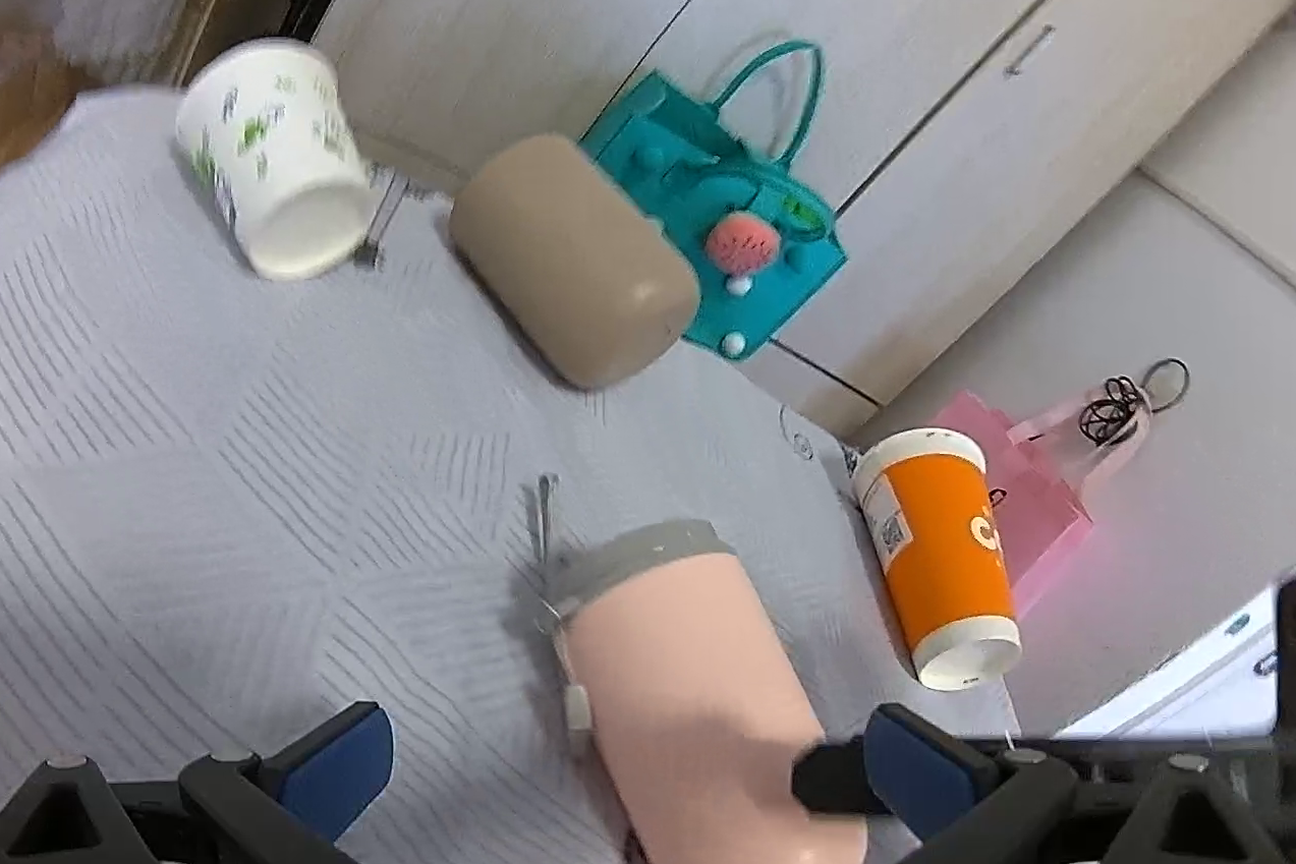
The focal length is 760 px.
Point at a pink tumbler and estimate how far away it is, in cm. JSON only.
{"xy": [701, 714], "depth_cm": 19.4}
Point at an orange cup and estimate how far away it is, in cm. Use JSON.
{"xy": [921, 485], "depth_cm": 40.3}
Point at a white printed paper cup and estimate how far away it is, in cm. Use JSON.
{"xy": [260, 126], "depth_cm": 22.3}
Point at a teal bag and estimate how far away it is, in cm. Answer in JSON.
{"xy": [662, 145], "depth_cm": 66.4}
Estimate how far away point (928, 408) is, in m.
1.181
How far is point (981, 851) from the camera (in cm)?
7.1
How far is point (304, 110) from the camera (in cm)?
23.2
